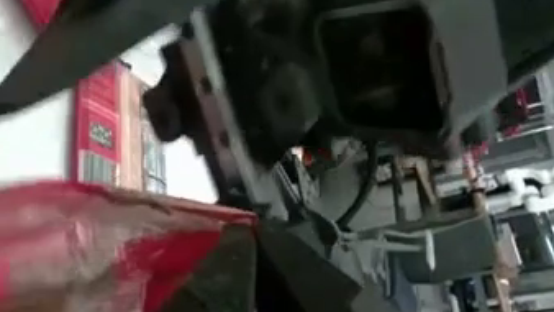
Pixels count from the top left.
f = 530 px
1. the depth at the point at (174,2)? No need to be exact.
15 cm
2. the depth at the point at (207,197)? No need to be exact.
52 cm
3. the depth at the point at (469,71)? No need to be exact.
17 cm
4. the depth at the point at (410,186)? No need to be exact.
407 cm
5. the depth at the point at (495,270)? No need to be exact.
359 cm
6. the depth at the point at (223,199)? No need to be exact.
20 cm
